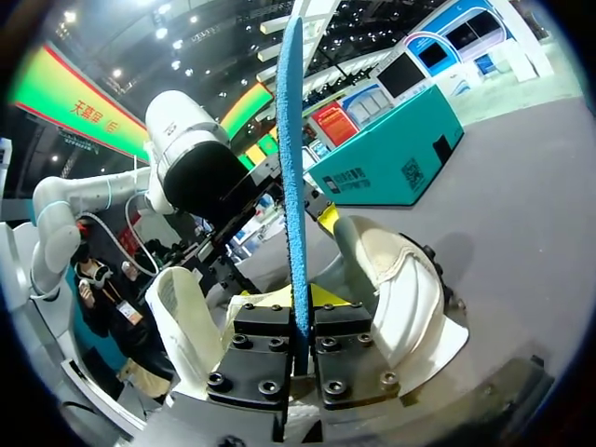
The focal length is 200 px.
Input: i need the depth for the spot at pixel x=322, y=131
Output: 734.1 centimeters
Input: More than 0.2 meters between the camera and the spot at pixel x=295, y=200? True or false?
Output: false
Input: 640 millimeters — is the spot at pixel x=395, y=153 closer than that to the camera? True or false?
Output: true
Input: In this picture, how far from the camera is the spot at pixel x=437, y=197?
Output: 25.3 centimeters
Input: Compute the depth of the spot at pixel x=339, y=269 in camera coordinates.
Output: 13.7 centimeters
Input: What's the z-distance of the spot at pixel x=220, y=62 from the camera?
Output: 441.1 centimeters
